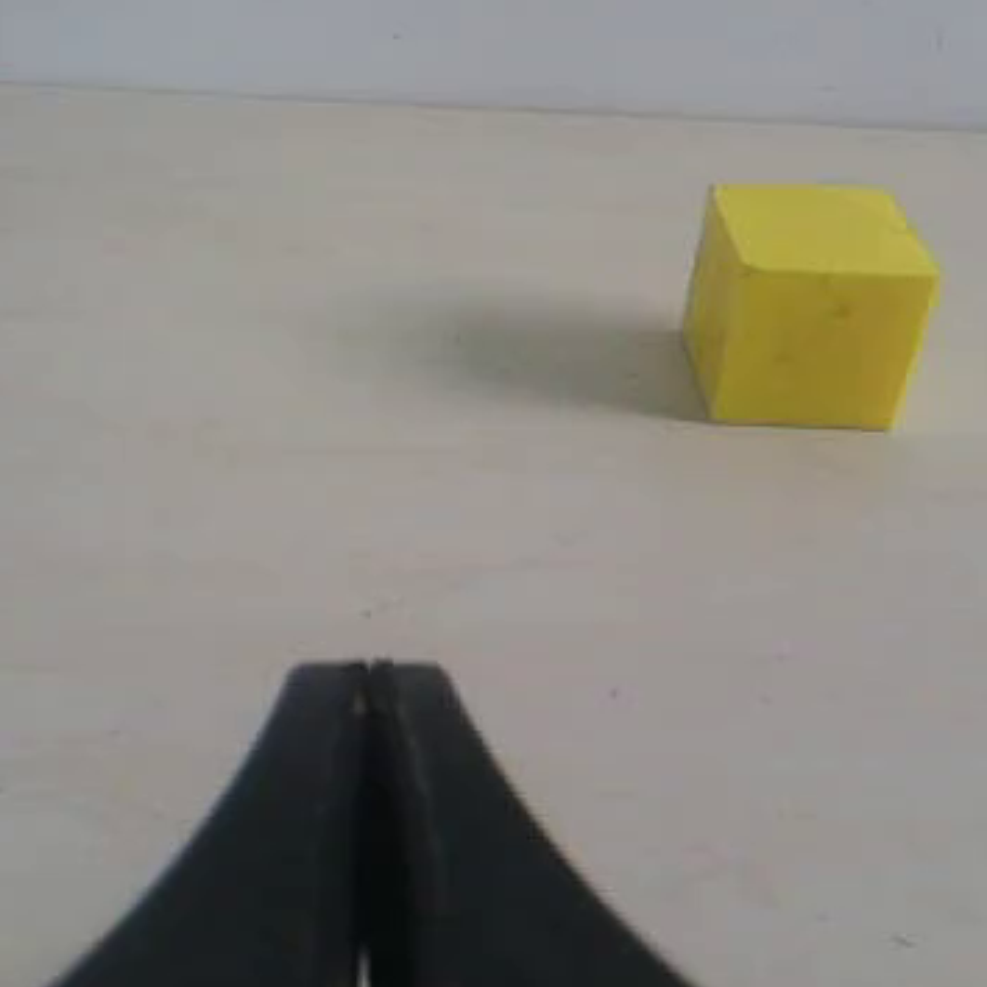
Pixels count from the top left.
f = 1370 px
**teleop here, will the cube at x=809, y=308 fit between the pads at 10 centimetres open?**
yes

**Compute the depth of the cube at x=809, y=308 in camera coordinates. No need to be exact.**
Its depth is about 43 centimetres.

